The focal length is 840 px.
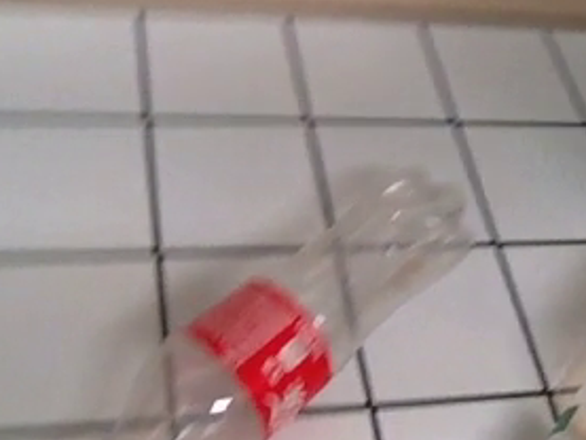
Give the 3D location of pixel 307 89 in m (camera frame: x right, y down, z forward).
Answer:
(0.010, -0.083, 0.556)

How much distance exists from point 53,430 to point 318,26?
340 millimetres

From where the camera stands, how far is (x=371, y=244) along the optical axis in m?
0.479

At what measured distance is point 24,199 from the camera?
0.465m

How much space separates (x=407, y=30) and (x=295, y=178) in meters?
0.172

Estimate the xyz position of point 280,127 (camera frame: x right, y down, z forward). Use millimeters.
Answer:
(-7, -56, 530)

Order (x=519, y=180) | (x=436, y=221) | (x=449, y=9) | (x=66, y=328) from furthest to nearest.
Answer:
(x=449, y=9) → (x=519, y=180) → (x=436, y=221) → (x=66, y=328)

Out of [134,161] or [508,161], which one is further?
[508,161]

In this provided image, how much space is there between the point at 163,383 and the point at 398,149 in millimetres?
222

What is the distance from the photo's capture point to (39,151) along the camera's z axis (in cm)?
48.8

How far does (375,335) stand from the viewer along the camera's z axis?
44.5 centimetres

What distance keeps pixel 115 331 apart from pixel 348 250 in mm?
137

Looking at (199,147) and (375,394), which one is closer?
(375,394)

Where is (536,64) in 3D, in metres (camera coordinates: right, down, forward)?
(0.177, -0.112, 0.613)

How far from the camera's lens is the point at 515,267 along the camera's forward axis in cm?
49.0

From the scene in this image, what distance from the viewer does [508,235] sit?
50.4cm

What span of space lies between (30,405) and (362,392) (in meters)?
0.162

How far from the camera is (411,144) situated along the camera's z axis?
53.9 cm

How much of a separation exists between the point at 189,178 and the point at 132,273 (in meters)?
0.075

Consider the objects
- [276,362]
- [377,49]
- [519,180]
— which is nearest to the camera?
[276,362]

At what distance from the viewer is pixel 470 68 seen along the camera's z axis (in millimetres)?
598

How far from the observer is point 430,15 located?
2.075 feet

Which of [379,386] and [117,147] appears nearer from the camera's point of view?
[379,386]
